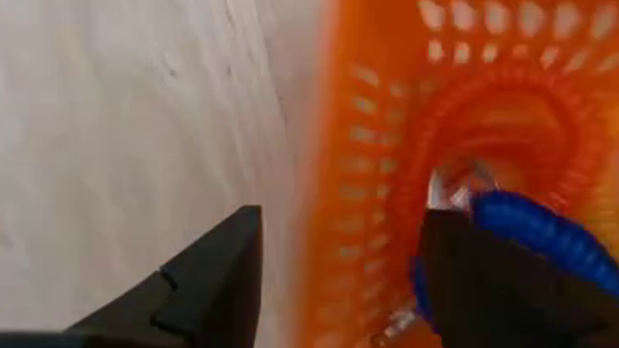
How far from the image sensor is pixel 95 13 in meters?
0.140

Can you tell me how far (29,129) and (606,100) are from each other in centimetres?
15.9

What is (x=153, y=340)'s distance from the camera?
56 millimetres

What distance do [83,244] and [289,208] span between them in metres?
0.059

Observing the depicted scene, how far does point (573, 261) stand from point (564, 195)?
32mm

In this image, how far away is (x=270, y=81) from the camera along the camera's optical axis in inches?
5.78

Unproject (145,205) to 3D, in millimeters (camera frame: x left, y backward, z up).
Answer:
(46, -147, -9)

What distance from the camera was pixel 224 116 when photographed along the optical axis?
0.481 feet

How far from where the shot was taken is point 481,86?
13.3cm

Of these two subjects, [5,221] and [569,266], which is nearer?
[569,266]

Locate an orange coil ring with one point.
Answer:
(505, 108)

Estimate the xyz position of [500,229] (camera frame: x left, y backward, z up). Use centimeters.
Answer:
(-4.1, -11.6, -1.2)

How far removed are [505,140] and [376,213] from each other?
0.039 meters

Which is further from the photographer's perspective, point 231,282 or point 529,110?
point 529,110

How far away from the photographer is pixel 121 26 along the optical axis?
0.462 feet

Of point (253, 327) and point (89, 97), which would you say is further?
point (89, 97)

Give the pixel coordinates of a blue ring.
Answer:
(552, 244)

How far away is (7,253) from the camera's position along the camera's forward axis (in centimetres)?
14.4

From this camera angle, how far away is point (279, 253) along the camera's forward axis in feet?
0.499
